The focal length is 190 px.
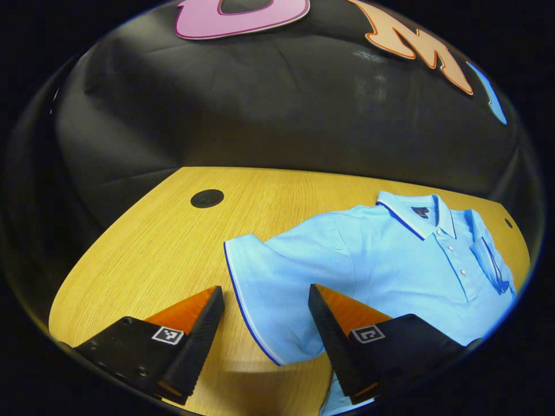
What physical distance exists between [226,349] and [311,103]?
37.9 centimetres

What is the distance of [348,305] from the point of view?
0.338 ft

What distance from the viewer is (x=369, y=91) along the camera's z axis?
232 millimetres

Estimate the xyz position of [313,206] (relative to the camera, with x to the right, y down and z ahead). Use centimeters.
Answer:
(5.0, -0.2, 25.7)

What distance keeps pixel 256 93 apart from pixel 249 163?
158 mm

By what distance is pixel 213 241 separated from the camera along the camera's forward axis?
194 mm

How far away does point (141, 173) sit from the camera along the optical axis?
1.163 feet

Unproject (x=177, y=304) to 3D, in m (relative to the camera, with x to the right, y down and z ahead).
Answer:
(-0.069, 0.077, 0.099)

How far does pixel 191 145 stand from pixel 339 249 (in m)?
0.34

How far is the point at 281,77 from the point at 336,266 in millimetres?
324

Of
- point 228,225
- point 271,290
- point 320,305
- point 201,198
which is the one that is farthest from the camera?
point 201,198

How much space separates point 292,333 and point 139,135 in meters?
0.47

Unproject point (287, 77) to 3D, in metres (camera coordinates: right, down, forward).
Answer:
(0.020, -0.247, 0.236)

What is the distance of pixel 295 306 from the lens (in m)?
0.13

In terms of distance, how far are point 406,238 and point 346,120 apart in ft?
0.78

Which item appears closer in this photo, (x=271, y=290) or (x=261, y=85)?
(x=271, y=290)

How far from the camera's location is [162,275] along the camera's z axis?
0.481 ft

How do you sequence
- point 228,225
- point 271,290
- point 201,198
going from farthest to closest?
point 201,198 → point 228,225 → point 271,290

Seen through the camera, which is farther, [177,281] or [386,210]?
[386,210]

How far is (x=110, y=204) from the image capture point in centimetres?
38.2

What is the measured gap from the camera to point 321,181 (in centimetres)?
32.4

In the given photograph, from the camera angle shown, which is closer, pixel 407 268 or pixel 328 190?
pixel 407 268

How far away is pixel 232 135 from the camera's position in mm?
317
